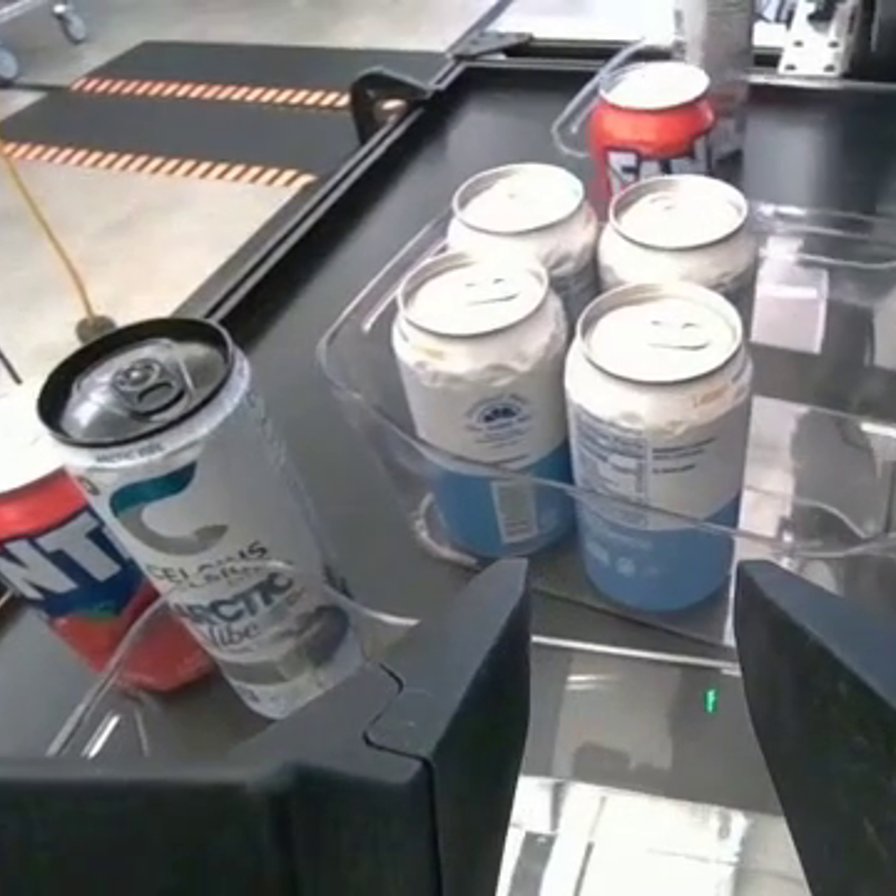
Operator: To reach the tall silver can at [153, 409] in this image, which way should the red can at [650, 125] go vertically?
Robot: down
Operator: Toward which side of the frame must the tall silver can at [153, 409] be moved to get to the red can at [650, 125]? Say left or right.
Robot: right
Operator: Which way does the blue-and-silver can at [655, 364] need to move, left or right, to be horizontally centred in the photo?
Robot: left
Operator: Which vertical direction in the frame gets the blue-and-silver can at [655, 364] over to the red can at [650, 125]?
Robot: up
